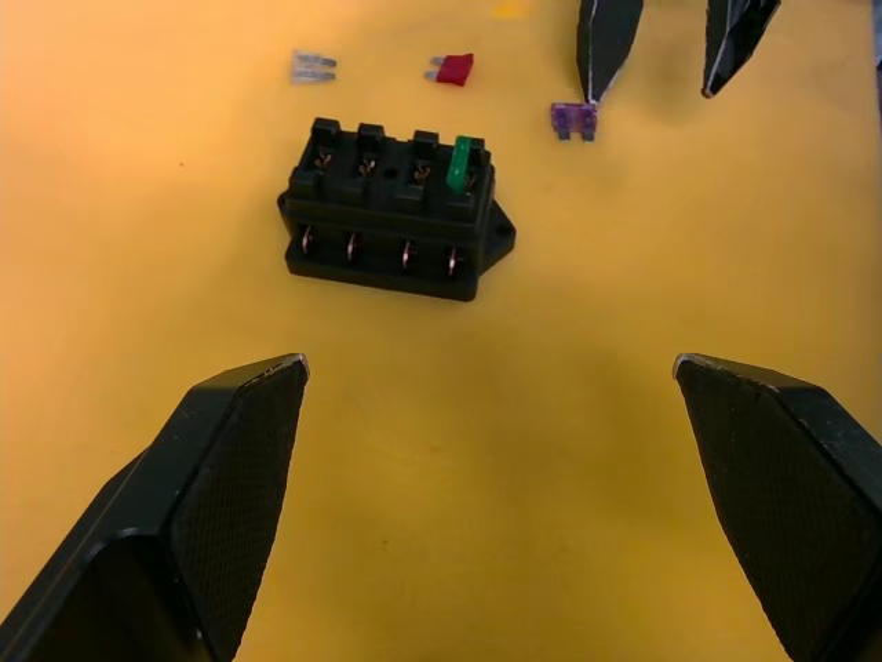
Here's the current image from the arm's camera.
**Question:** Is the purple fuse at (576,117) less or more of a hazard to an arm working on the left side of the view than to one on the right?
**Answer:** less

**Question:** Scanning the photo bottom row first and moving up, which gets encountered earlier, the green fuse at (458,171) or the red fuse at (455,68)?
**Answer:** the green fuse

